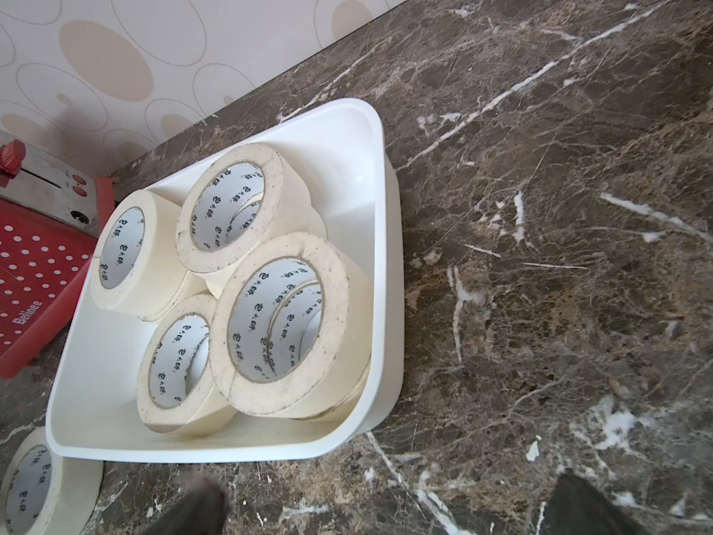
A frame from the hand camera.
Compared with the tape at (293, 313), which side edge of the frame is the roll at (44, 533) farther from, left or right?
=> Right.
If a cloth is pulled across the picture starting from the left edge, which gets covered first: the tape at (293, 313) or the roll at (44, 533)?
=> The roll.
In image coordinates where y increases downward, which object has the bigger y value: the tape at (293, 313) or the roll at (44, 533)?
=> The roll.
